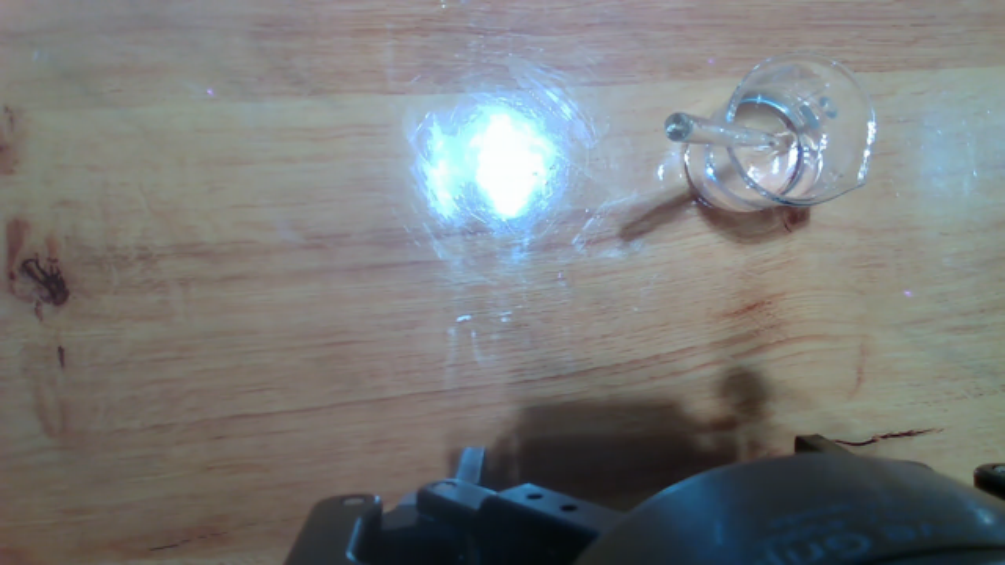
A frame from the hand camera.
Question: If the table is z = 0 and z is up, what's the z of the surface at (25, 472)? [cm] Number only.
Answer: 0.0

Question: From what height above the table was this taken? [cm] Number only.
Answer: 42.6

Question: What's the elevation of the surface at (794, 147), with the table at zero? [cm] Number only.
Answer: 2.5

